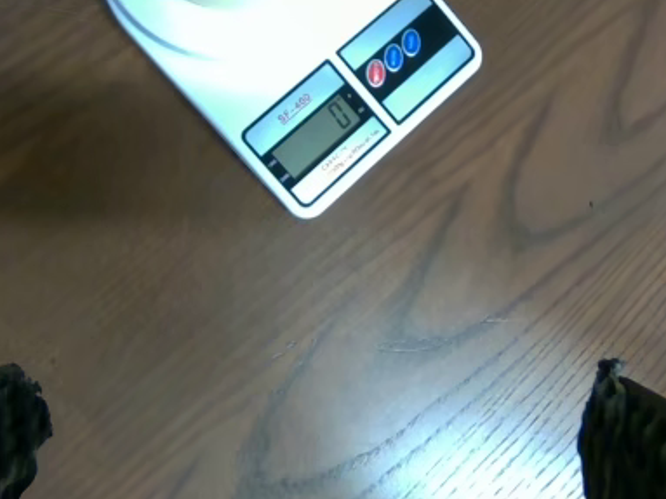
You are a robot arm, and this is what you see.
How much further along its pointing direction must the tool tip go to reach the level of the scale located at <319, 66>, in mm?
253

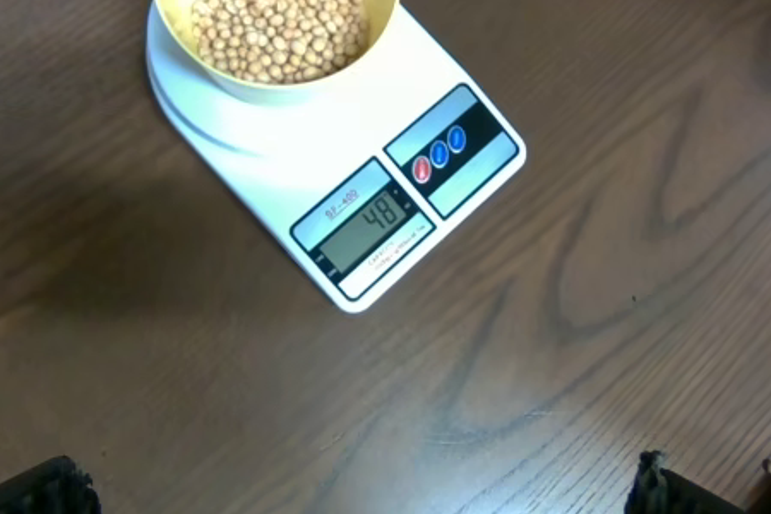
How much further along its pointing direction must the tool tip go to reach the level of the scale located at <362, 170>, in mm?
250

